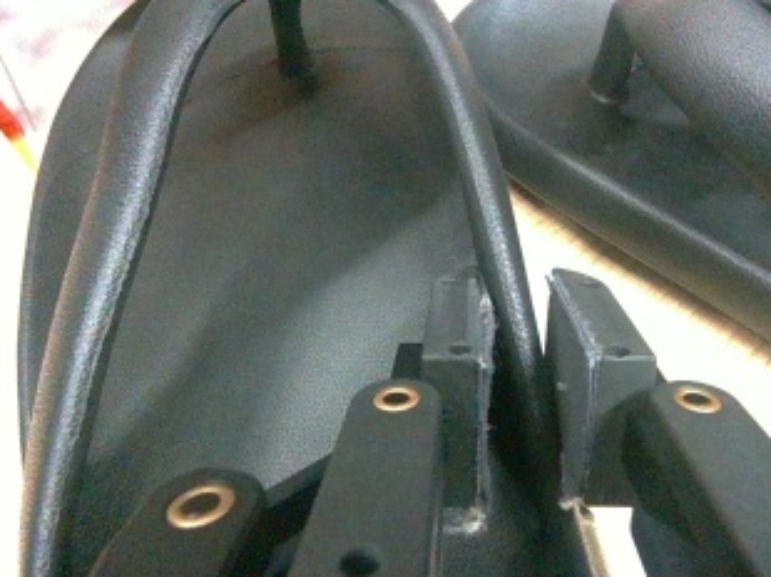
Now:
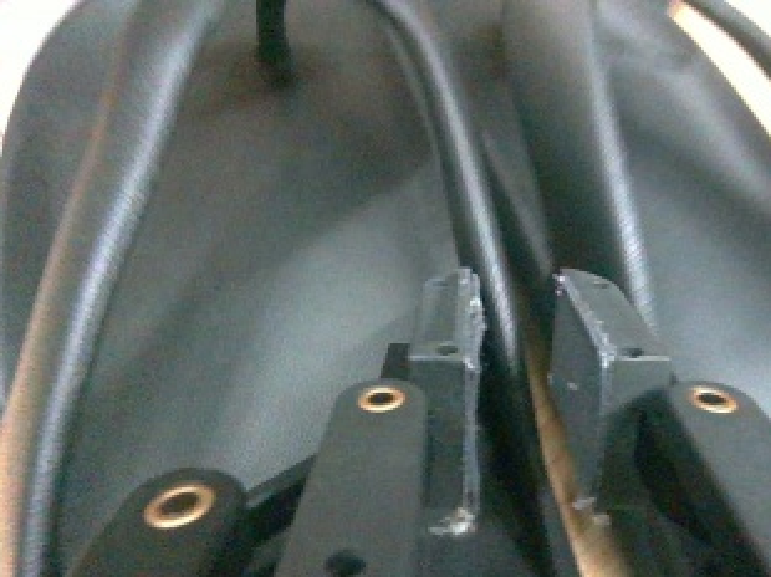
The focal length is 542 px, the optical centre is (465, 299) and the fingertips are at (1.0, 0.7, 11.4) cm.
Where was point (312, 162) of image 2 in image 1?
[337, 174]
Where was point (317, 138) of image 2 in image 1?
[341, 146]
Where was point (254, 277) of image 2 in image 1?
[283, 296]
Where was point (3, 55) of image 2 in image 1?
[47, 101]
